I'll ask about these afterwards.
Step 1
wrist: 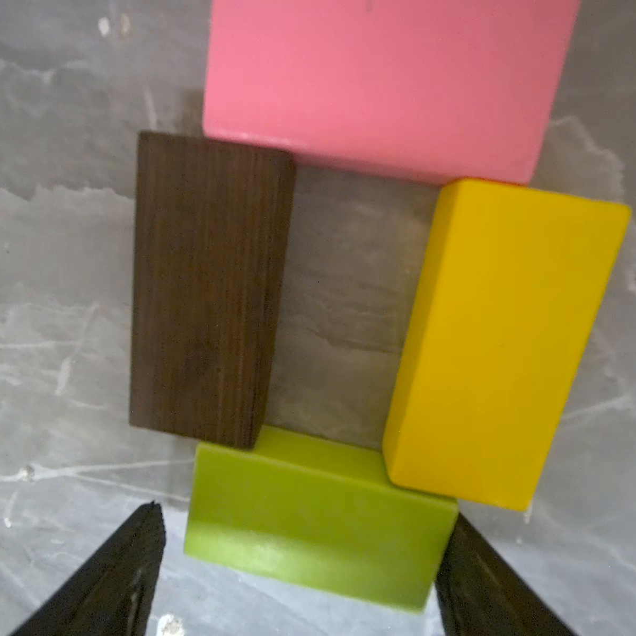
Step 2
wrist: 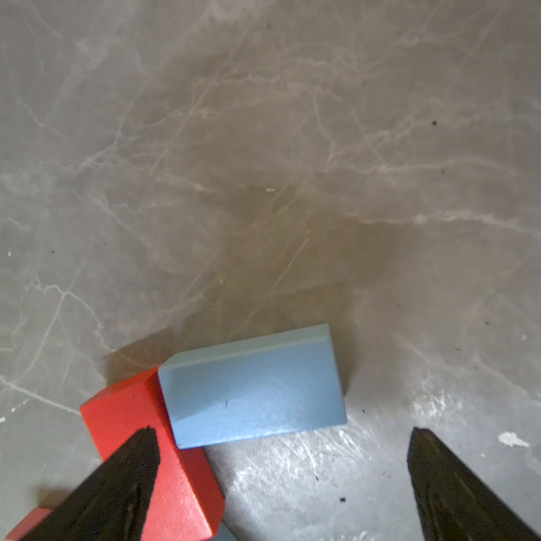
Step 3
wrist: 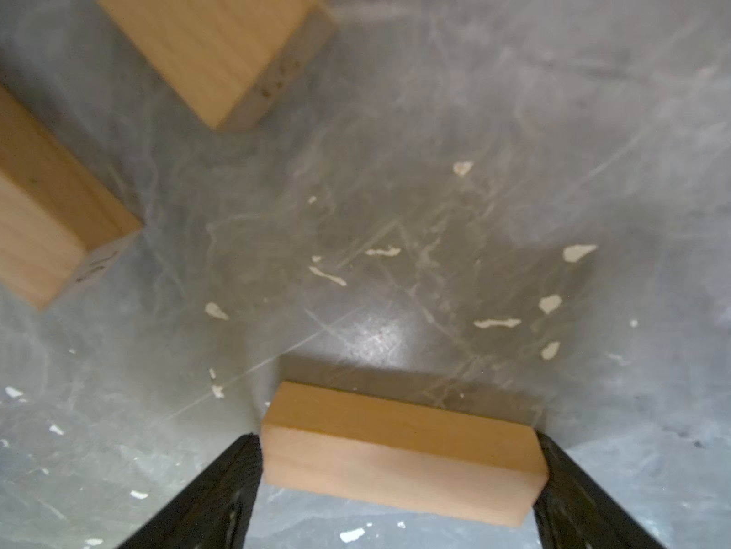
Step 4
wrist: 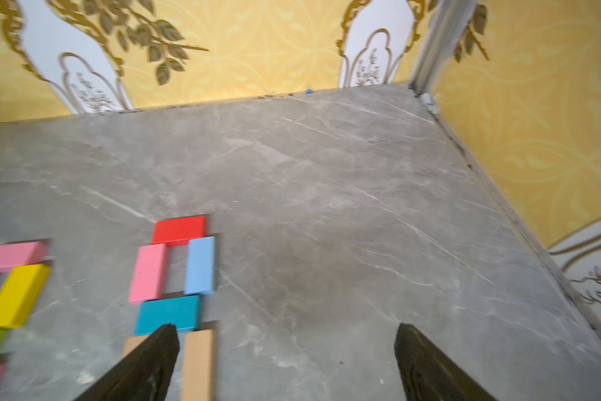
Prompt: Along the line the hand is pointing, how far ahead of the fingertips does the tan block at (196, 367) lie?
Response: 6.7 cm forward.

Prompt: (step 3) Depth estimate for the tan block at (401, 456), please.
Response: 7.8 cm from the camera.

